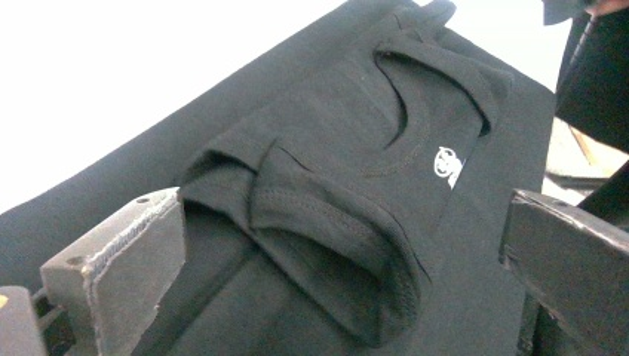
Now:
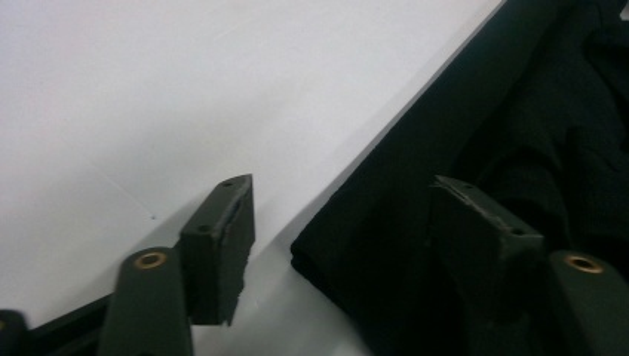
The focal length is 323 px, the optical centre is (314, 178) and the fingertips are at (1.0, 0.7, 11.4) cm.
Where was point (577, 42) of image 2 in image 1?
[366, 49]
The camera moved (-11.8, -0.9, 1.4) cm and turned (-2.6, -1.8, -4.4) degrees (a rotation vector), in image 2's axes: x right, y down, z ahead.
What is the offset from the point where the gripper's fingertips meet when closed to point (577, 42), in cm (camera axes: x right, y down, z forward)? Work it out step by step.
Same point in image 1: (366, 49)
Lens distortion: small
Without the rotation = (366, 49) rotated by (2.6, 1.8, 4.4) degrees = (388, 36)
Parallax in x = 388 - 577 = -189 px
Pixels from centre = 388 - 314 = 74 px
Depth = (focal length × move right - pixels from centre × move ahead) / parallax = (323 × (-11.8) - 74 × 1.4) / (-189) = (-3811.4 - 103.6) / (-189) = -3915 / (-189) = 20.7 cm
Right of the camera ≈ 17.1 cm
Down from the camera ≈ -8.8 cm
Offset = (right, down, depth) - fingertips = (17.1, -8.8, 20.7) - (1.0, 0.7, 11.4) = (16.1, -9.5, 9.3) cm
Would closing now pinch that exact spot? no
